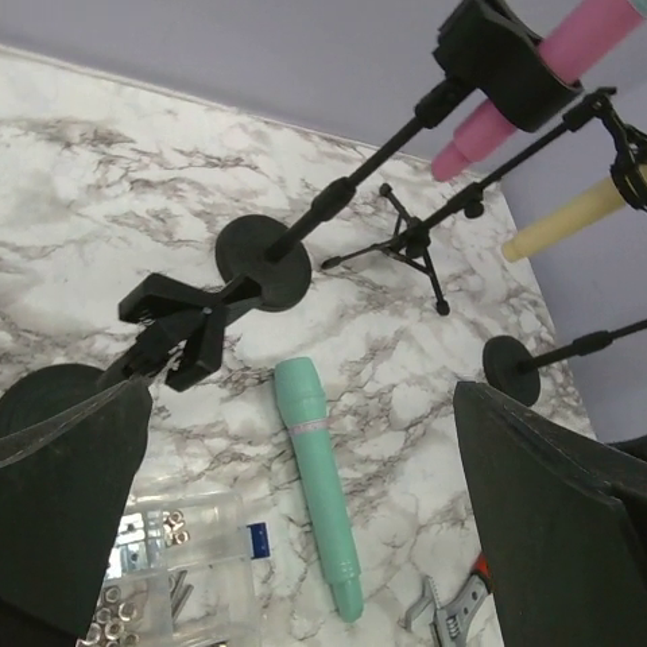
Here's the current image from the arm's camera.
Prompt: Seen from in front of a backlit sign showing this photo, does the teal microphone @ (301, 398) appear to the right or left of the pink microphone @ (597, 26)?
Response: left

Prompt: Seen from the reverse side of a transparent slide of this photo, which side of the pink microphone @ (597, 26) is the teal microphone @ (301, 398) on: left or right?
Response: right

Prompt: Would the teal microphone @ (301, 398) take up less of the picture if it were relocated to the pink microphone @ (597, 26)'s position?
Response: no

